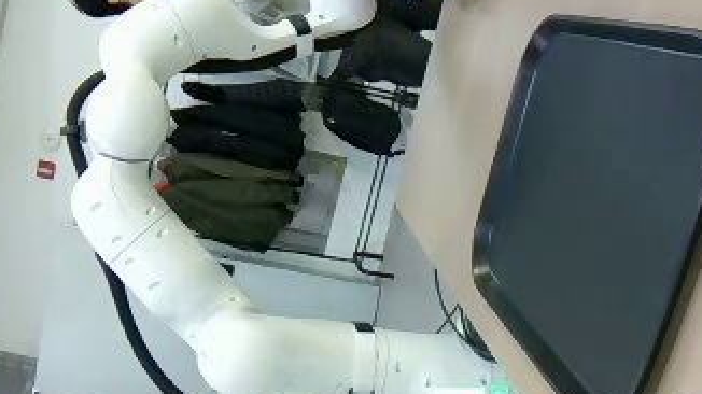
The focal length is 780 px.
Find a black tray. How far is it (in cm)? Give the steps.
Location: (621, 108)
Edge pixels: (548, 380), (644, 27)
Span in the image = sqrt((644 - 548)^2 + (380 - 27)^2) = 366 px
Actual span ≈ 26.4 cm
Distance from the camera = focal length * actual span / span in the image = 780 * 26.4 / 366 = 56.3 cm
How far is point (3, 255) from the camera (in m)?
4.113
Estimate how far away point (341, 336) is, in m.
0.987
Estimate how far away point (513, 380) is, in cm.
64.4
